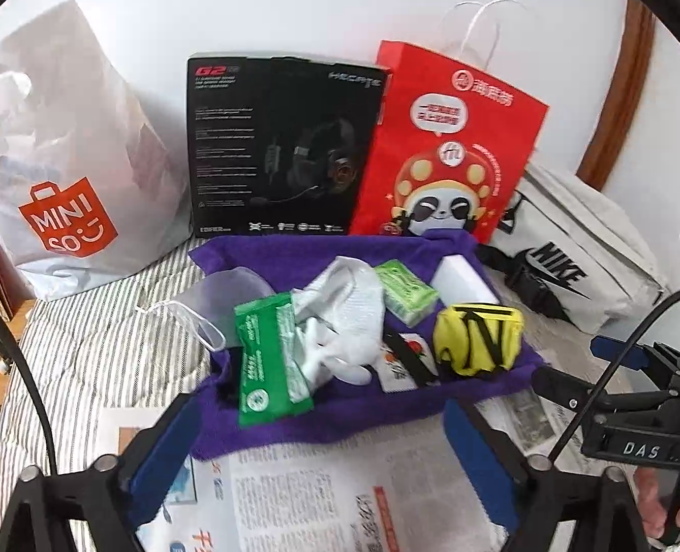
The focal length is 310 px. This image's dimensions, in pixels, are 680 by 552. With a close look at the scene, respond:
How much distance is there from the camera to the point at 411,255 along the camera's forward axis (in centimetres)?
41.2

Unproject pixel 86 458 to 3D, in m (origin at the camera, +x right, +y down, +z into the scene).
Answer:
(-0.217, 0.150, 0.165)

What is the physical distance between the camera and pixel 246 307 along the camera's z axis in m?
0.28

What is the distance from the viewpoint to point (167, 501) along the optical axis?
0.540 feet

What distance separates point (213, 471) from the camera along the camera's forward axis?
194 millimetres

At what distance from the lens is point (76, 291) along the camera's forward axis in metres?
0.28

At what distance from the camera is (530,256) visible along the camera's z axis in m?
0.43

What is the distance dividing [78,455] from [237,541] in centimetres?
16.0

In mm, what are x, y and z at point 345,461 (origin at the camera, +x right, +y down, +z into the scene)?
(6, 151, 224)

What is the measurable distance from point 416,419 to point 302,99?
340 millimetres

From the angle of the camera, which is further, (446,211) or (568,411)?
(446,211)

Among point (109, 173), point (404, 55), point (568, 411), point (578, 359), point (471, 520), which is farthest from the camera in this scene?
point (578, 359)

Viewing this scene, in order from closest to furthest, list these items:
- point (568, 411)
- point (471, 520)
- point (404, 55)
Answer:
point (471, 520) < point (404, 55) < point (568, 411)

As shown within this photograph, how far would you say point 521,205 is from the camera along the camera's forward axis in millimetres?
419

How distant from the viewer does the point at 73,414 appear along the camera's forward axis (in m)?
0.19

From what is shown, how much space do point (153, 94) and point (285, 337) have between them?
1.166 feet

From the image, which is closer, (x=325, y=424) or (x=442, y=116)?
(x=325, y=424)

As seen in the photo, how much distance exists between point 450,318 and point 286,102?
0.913 ft

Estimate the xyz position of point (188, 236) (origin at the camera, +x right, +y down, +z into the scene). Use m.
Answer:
(-0.199, -0.057, 0.377)

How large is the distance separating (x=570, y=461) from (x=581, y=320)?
0.842 feet

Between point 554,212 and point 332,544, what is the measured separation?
502 millimetres

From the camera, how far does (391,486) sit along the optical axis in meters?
0.21

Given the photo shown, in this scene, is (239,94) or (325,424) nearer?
(325,424)
